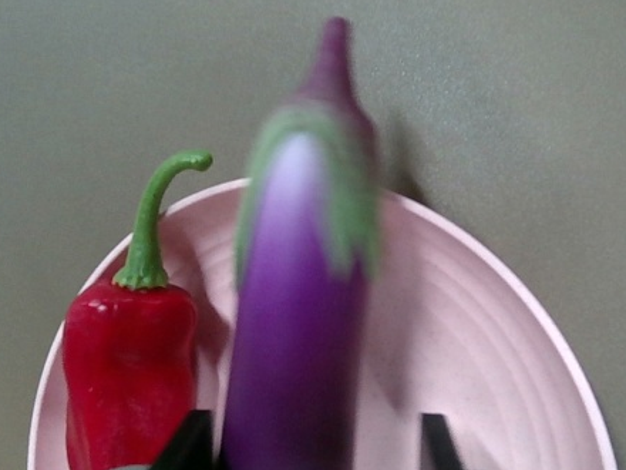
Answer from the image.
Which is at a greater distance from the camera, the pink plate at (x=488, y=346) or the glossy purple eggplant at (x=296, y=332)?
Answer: pink plate
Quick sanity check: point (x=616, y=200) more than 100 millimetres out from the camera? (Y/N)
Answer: Y
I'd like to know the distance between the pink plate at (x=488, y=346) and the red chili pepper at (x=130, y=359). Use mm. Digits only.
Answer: 114
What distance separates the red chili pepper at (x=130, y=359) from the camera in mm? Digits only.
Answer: 180
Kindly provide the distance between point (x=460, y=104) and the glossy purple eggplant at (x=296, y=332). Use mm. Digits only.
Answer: 99
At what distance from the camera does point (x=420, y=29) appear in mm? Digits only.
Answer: 195
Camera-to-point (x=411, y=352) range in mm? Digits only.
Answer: 178
